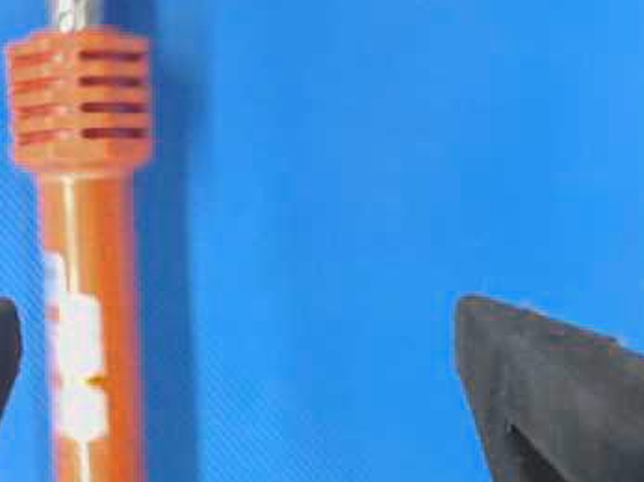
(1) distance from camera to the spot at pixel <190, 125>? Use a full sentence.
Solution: The scene depth at the spot at pixel <190, 125> is 21.8 cm.
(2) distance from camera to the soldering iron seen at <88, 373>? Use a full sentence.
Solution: The scene depth at the soldering iron seen at <88, 373> is 20.4 cm.
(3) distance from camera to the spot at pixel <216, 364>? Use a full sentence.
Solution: The scene depth at the spot at pixel <216, 364> is 22.2 cm.
